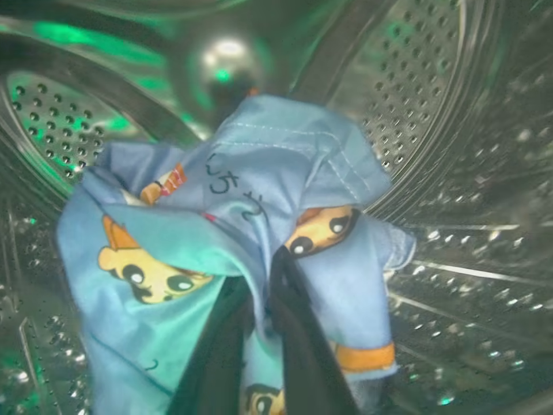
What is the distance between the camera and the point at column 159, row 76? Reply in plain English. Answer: The point at column 159, row 76 sits 26.0 centimeters from the camera.
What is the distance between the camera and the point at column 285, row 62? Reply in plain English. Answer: The point at column 285, row 62 sits 26.2 centimeters from the camera.
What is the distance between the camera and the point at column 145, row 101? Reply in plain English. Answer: The point at column 145, row 101 sits 27.2 centimeters from the camera.
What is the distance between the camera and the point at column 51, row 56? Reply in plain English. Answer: The point at column 51, row 56 sits 23.9 centimeters from the camera.
